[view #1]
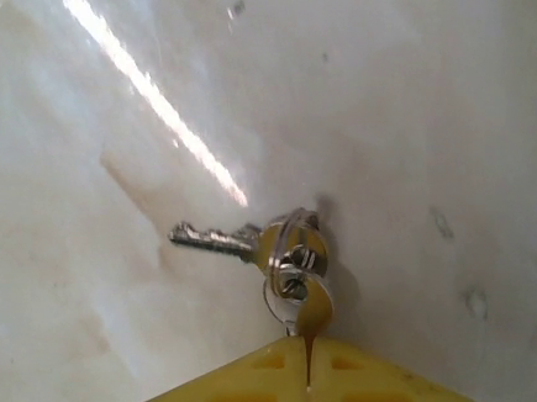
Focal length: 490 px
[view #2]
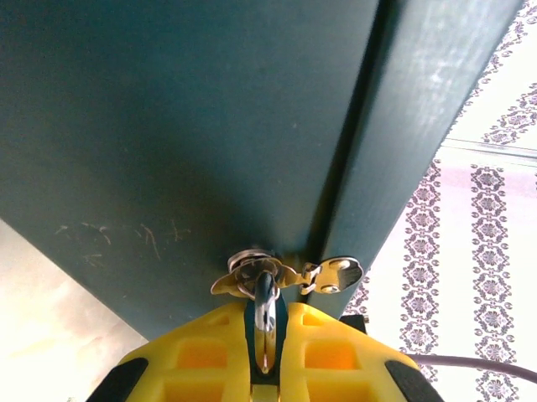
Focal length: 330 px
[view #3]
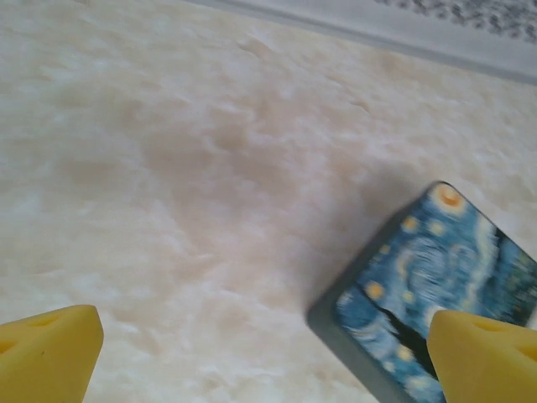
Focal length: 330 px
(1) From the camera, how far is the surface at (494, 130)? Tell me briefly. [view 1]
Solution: Approximately 0.076 m.
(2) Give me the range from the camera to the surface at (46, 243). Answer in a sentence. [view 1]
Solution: The surface at (46, 243) sits about 0.102 m away.
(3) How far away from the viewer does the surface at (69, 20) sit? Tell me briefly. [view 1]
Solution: Approximately 0.086 m.
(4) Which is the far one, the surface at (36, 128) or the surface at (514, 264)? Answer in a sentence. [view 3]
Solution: The farther one is the surface at (36, 128).
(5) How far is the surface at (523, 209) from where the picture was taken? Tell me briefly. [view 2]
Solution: Approximately 0.693 m.
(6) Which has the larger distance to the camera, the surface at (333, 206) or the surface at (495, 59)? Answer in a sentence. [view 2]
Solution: The surface at (495, 59) is deeper.
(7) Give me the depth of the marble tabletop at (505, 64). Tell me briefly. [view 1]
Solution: About 0.073 m.
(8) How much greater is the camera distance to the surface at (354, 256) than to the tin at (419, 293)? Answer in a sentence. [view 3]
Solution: My estimate is 0.085 m.
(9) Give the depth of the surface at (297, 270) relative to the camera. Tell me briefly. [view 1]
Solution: Maybe 0.088 m.
